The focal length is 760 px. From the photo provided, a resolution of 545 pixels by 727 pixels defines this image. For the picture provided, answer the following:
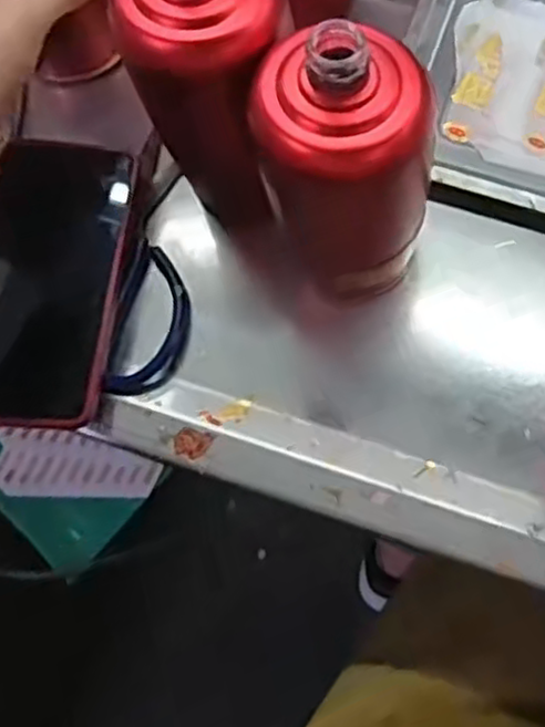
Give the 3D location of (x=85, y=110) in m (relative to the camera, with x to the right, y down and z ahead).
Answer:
(-0.133, -0.187, 0.568)

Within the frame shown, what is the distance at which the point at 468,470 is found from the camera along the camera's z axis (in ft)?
1.401

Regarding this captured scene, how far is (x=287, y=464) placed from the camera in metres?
0.436

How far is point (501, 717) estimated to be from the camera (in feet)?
1.590

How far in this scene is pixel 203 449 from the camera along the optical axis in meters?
0.444

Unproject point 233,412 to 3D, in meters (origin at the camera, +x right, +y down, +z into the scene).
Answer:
(-0.019, 0.025, 0.448)

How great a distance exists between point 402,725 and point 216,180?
34.9cm

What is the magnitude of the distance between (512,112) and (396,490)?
253 millimetres

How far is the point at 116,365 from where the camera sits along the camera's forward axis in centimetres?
47.2

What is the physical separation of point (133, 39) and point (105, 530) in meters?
0.458

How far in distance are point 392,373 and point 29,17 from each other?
0.269 meters

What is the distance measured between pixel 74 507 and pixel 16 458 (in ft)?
0.224

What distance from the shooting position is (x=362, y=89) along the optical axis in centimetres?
30.3

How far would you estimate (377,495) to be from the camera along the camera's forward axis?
0.424m

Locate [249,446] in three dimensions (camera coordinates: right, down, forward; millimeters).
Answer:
(-9, 43, 442)

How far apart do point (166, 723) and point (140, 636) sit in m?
0.099

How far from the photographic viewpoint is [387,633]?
57.5 centimetres

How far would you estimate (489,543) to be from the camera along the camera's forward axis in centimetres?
40.8
